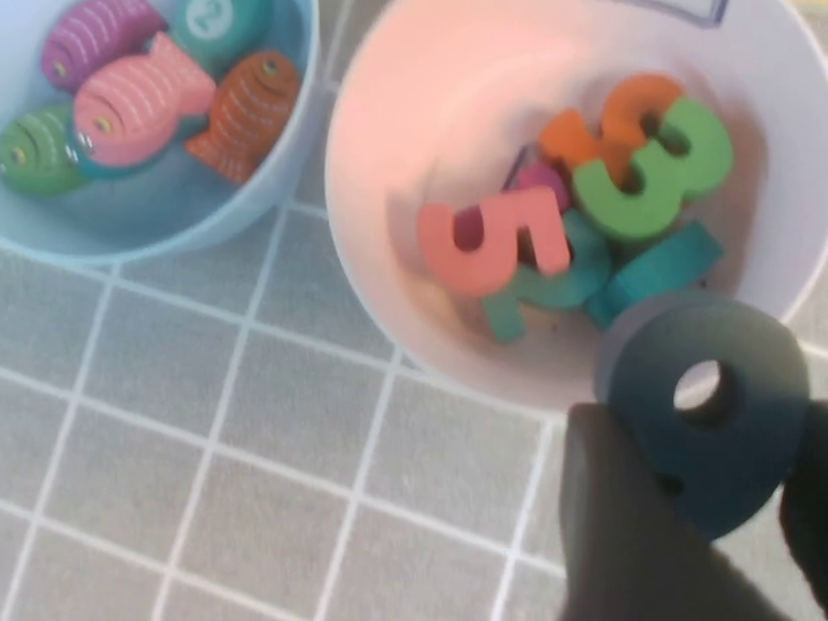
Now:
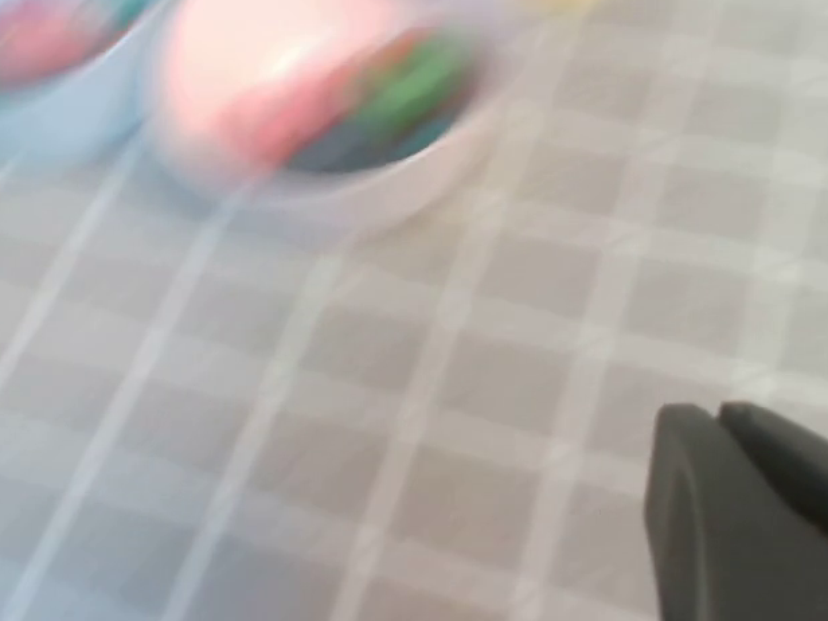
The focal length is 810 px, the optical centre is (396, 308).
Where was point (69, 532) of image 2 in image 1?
out of view
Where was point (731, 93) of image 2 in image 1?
out of view
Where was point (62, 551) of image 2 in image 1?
out of view
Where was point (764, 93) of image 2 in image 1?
out of view
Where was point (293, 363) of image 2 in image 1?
[558, 494]
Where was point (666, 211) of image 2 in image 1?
out of view
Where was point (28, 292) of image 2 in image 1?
[222, 362]
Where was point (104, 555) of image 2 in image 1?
out of view
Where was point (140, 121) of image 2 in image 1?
[328, 121]
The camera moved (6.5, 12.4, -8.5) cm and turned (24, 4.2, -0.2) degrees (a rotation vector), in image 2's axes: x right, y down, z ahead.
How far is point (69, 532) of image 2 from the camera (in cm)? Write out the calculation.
Same point in image 1: out of view, so can't triangulate
Depth by eye ~ 25.9 cm
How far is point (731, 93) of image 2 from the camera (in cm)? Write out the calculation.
Same point in image 1: out of view, so can't triangulate
Depth by eye ~ 30.5 cm
